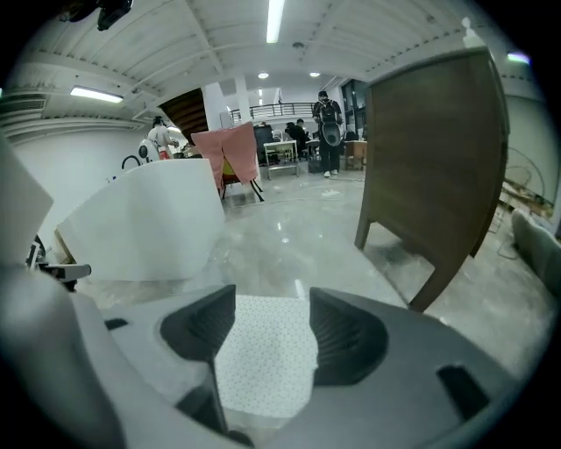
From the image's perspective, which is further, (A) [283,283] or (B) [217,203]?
(B) [217,203]

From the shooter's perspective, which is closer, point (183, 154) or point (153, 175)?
point (153, 175)

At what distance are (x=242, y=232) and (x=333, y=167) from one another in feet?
8.72

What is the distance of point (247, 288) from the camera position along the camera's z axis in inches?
20.08

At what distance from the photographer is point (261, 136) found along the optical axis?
9.134 feet

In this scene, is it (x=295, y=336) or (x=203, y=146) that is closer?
(x=295, y=336)

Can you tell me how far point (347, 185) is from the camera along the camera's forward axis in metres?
1.72

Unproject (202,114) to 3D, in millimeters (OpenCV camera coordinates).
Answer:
(-2086, -3251, 2956)

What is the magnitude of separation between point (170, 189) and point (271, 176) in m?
2.85

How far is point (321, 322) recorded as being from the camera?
7.8 cm

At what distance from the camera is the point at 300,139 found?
3129 mm

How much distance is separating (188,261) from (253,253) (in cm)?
33.7

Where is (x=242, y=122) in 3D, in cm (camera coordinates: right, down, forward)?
(-67.1, -220.1, 239.9)

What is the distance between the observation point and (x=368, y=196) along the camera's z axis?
1.575ft

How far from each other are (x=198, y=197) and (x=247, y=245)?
422mm

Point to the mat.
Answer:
(262, 363)

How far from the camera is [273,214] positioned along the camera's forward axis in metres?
1.14

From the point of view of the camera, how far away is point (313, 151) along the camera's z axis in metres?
3.01
